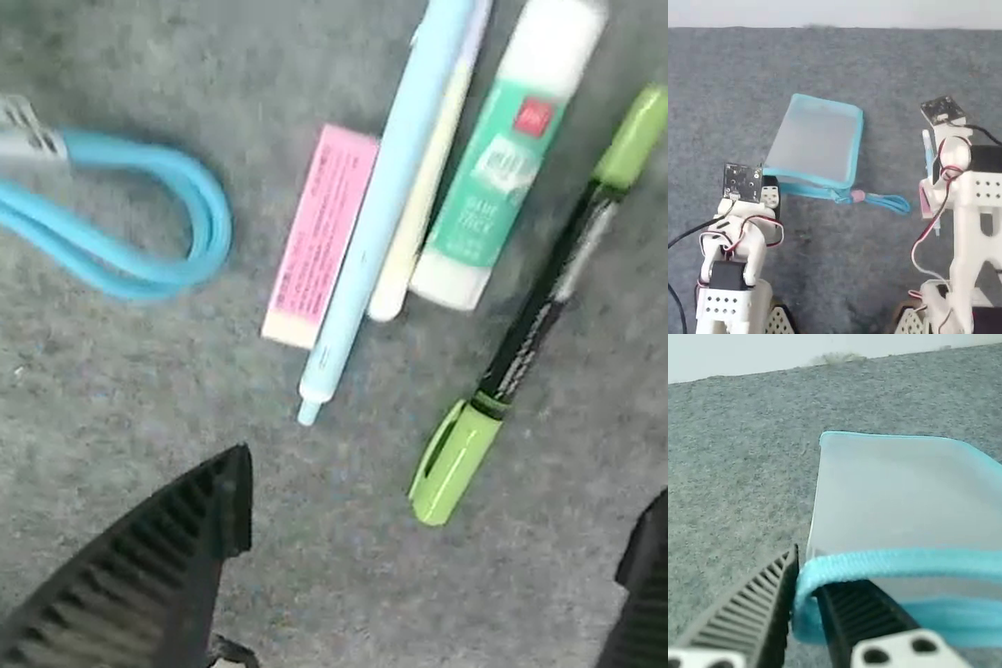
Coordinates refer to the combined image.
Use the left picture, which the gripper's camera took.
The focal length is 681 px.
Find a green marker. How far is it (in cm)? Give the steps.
Pixel: (537, 305)
Endpoints: (418, 518), (656, 87)
Size in pixels = sqrt((656 - 418)^2 + (518 - 87)^2) = 492 px
Actual size: about 14.1 cm
Distance = focal length * actual size / size in pixels = 681 * 14.1 / 492 = 19.5 cm
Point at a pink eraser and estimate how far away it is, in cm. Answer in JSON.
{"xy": [319, 235], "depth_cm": 18.5}
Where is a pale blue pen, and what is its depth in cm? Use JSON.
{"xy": [389, 197], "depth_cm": 18.3}
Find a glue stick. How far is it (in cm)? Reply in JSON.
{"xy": [509, 151], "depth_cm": 17.7}
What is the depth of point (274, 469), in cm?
22.2
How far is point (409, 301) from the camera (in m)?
0.204
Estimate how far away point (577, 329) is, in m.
0.210
